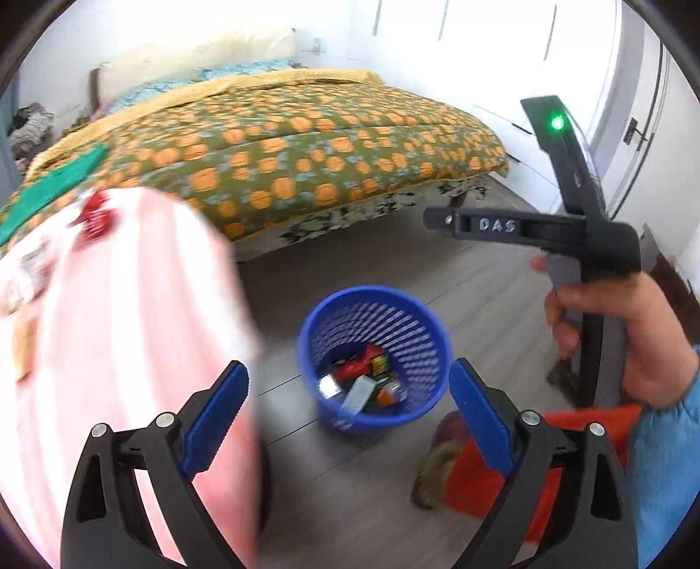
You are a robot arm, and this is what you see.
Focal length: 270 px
The nearer to the camera, of pixel (294, 125) and pixel (235, 304), is pixel (235, 304).
The camera sees the pink striped cloth near (131, 328) at a depth of 152 mm.
From the viewpoint of this photo, the bed near (307, 144) is 489 mm away.
